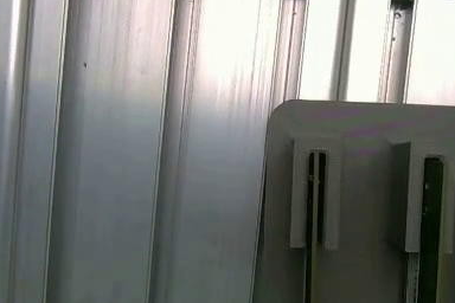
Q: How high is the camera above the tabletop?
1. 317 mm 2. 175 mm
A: 2. 175 mm
